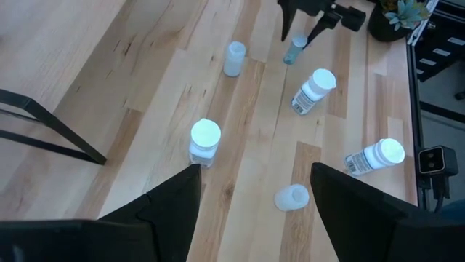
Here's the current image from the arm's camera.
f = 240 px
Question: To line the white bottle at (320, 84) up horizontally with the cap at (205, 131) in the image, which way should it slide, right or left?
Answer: Left.

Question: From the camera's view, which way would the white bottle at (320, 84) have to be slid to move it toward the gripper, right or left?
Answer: Left.

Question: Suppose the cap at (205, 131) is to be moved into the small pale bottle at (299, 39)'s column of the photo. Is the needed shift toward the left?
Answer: No.

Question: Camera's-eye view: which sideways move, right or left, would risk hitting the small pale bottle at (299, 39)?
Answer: Right.

